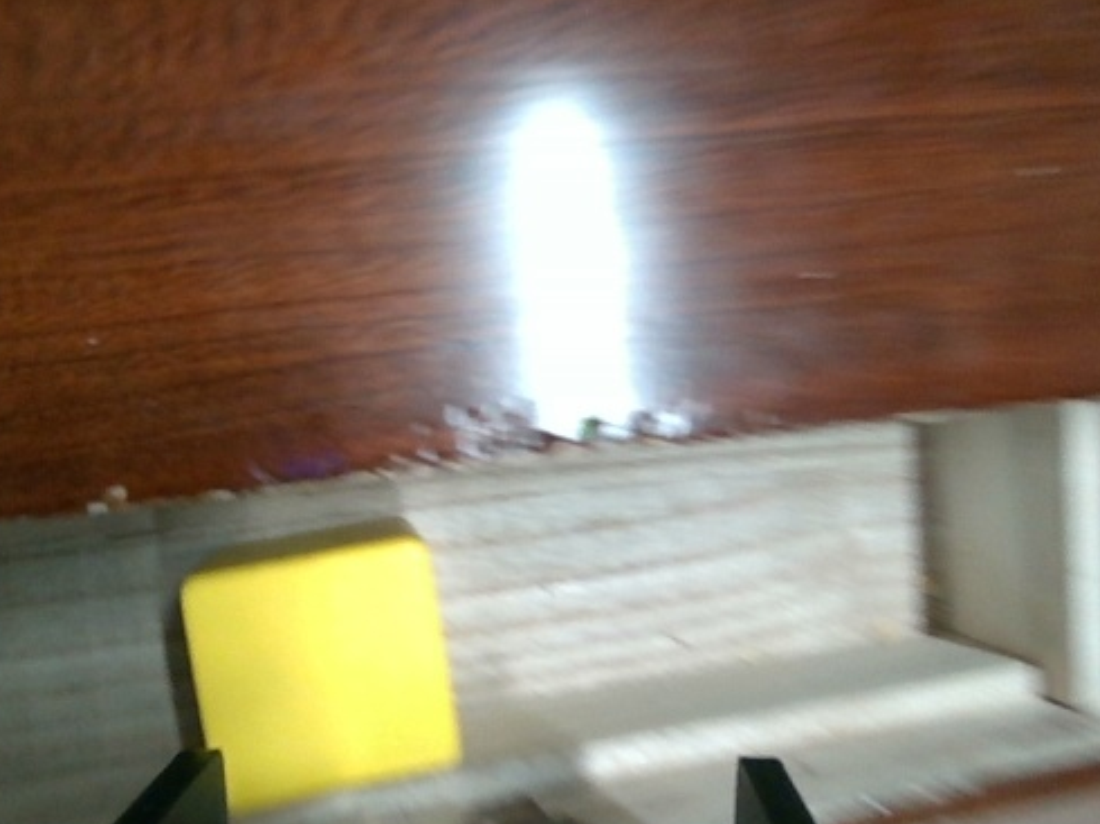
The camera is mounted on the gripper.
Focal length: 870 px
### How far should the jaws open to grab the yellow block at 313,632?
5.5 cm

